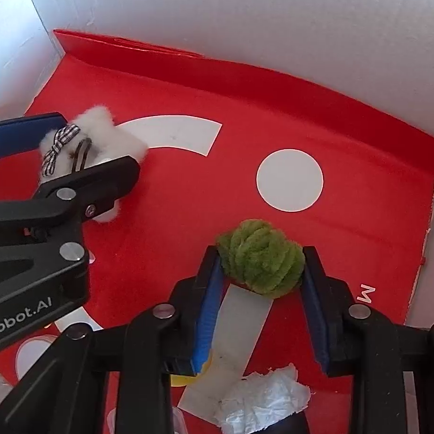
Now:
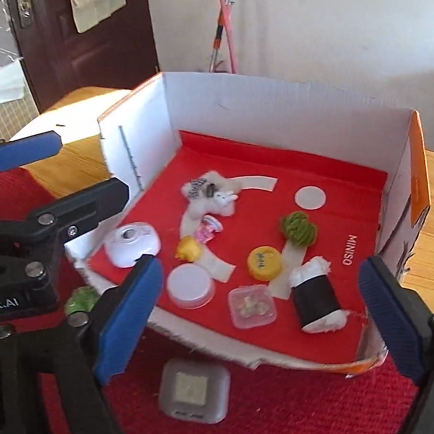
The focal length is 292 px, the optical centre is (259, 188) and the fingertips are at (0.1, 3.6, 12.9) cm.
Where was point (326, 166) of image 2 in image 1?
[327, 107]
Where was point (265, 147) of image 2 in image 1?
[201, 56]
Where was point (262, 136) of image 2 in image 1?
[194, 31]
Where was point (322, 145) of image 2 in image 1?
[321, 62]
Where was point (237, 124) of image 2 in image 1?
[146, 8]
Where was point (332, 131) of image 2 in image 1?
[344, 32]
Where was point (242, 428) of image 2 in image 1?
out of view
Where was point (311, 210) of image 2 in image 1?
[289, 213]
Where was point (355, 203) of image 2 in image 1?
[382, 202]
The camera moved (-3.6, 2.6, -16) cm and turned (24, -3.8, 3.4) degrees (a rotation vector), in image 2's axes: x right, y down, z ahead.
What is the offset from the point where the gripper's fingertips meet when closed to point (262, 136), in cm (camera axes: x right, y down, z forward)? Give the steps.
In image 1: (194, 31)
Lens distortion: too large to triangulate
Depth ≈ 32.0 cm
Right of the camera = (x - centre x) · depth / focal length = (262 - 259) · 32.0 / 292 = 0.3 cm
Down from the camera = (y - centre y) · depth / focal length = (136 - 188) · 32.0 / 292 = -5.7 cm
Offset = (right, down, depth) - fingertips = (0.3, -5.7, 32.0) - (0.1, 3.6, 12.9) = (0.2, -9.3, 19.1) cm
Would closing now pinch that exact spot? no
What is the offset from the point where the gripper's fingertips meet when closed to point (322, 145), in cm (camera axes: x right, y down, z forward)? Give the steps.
In image 1: (321, 62)
Lens distortion: too large to triangulate
Depth ≈ 29.7 cm
Right of the camera = (x - centre x) · depth / focal length = (322 - 259) · 29.7 / 292 = 6.4 cm
Down from the camera = (y - centre y) · depth / focal length = (145 - 188) · 29.7 / 292 = -4.4 cm
Offset = (right, down, depth) - fingertips = (6.4, -4.4, 29.7) - (0.1, 3.6, 12.9) = (6.3, -8.0, 16.8) cm
Would closing now pinch that exact spot? no
